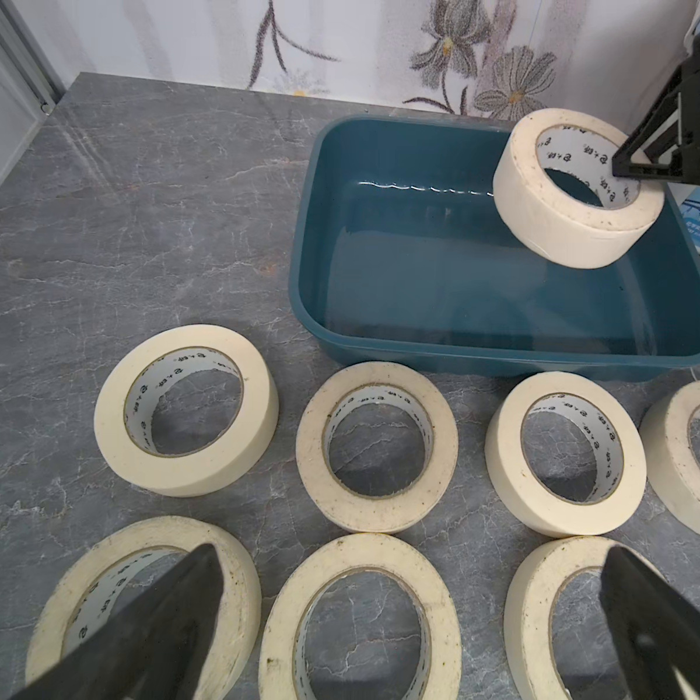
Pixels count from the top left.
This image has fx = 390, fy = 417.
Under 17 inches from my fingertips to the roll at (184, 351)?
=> Yes
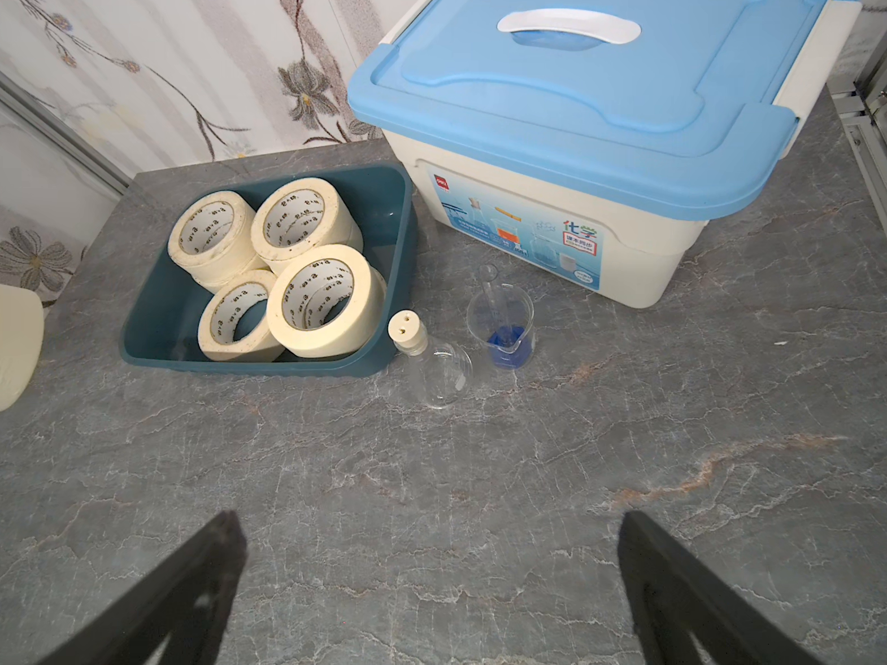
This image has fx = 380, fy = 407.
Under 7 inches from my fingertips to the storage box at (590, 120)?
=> No
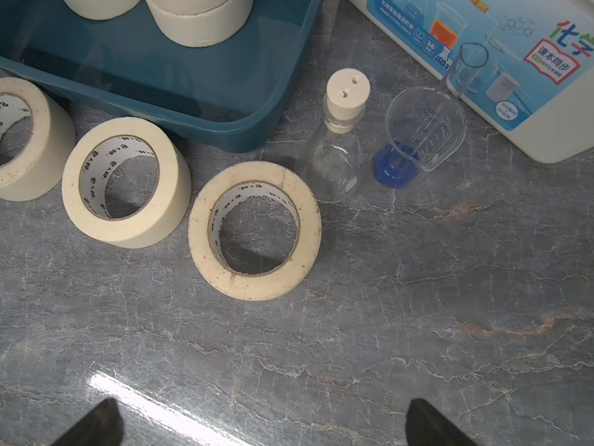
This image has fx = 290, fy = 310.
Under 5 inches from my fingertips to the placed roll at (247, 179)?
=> No
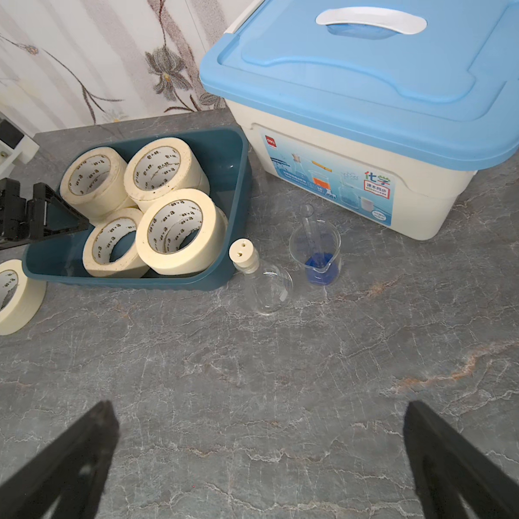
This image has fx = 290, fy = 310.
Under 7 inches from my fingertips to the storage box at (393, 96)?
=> No
